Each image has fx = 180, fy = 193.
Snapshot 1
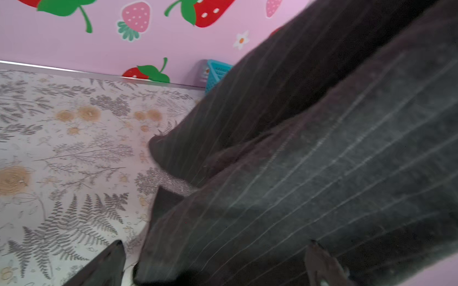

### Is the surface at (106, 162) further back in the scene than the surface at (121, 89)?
No

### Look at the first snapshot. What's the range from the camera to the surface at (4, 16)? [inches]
12.4 in

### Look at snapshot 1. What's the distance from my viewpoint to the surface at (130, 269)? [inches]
10.9 in

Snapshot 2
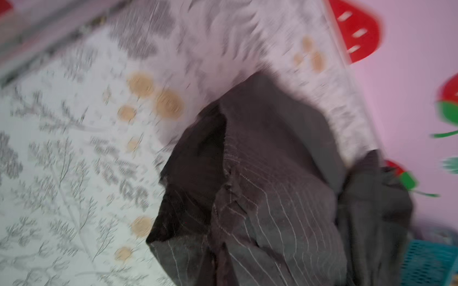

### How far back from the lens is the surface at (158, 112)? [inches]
9.4 in

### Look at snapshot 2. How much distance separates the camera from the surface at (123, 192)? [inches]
8.9 in

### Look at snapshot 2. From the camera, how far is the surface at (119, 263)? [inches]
9.0 in

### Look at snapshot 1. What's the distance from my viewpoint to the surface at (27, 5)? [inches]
12.6 in

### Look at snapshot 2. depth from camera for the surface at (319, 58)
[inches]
14.8 in

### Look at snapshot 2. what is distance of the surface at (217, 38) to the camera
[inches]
10.7 in

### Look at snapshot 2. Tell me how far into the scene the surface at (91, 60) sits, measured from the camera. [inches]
7.9 in

